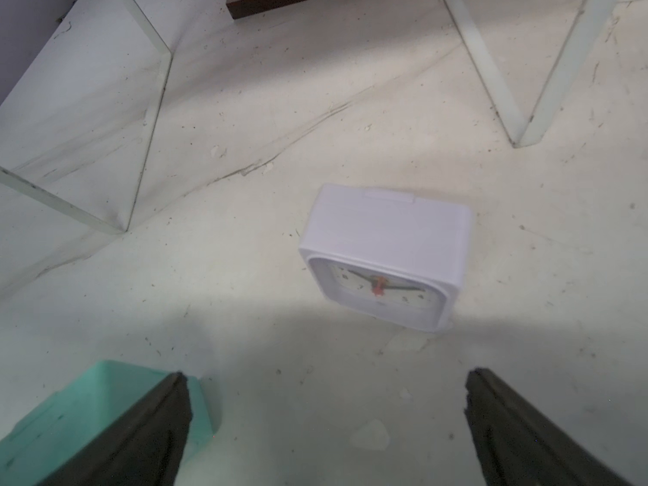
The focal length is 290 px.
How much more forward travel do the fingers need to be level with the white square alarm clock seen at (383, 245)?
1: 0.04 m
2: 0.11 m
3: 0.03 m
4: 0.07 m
3
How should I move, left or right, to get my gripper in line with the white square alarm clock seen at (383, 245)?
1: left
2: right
2
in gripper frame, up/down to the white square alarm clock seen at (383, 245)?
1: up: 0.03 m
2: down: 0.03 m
1
